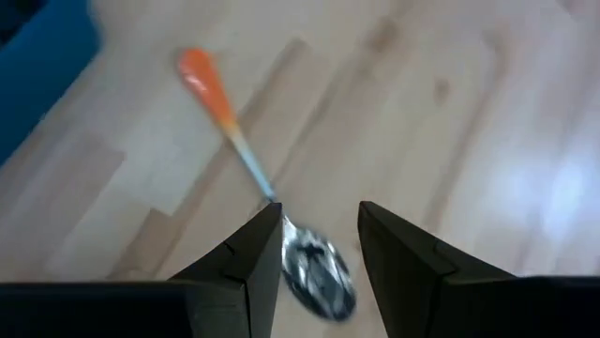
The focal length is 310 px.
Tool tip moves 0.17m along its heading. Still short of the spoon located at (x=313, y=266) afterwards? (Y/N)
N

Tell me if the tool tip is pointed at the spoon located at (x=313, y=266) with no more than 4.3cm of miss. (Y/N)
N

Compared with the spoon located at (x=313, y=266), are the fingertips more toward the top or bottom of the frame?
top

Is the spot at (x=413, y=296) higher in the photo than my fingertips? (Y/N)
N

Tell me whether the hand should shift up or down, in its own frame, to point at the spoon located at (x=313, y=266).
down

